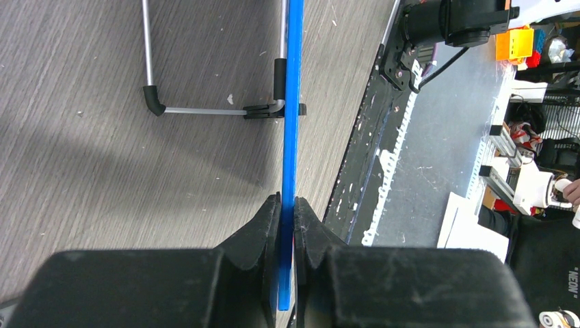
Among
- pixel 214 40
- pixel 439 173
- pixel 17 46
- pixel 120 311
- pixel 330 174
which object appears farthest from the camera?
pixel 439 173

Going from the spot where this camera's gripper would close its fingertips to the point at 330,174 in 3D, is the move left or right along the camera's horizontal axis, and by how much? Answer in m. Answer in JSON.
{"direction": "right", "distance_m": 0.059}

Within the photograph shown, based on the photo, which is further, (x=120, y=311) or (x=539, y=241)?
(x=539, y=241)

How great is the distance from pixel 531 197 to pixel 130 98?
3.596 feet

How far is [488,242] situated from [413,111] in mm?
555

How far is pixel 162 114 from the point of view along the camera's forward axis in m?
0.27

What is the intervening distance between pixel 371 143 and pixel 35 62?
1.314 feet

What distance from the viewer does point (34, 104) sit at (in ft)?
0.69

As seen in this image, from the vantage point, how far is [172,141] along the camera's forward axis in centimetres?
27.4

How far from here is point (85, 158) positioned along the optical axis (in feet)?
0.77

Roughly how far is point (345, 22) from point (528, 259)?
102.2 cm

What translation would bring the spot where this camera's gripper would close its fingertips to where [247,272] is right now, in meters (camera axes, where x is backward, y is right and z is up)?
(0.107, -0.004, 0.002)

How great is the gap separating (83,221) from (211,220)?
0.11m

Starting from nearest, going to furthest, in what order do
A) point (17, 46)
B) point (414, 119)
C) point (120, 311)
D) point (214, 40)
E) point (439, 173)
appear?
point (120, 311)
point (17, 46)
point (214, 40)
point (414, 119)
point (439, 173)

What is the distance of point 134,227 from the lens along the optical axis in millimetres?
262

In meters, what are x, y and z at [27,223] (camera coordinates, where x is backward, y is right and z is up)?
(-0.216, -0.194, -0.042)

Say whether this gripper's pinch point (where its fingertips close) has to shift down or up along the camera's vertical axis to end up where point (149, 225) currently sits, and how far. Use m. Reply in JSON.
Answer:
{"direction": "down", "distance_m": 0.037}

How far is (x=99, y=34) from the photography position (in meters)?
0.23

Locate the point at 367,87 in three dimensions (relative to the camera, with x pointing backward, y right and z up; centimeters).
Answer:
(-44.2, 11.7, 11.7)

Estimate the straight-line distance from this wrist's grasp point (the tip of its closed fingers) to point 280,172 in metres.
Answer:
0.21

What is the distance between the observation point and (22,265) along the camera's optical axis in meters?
0.22

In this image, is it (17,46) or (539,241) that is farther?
(539,241)

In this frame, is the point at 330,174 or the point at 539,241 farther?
the point at 539,241

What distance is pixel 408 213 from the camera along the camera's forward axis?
556mm

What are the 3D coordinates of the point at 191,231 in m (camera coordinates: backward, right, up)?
(-0.296, -0.098, -0.066)

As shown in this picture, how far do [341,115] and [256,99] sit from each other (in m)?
0.14

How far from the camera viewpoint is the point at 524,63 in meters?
0.79
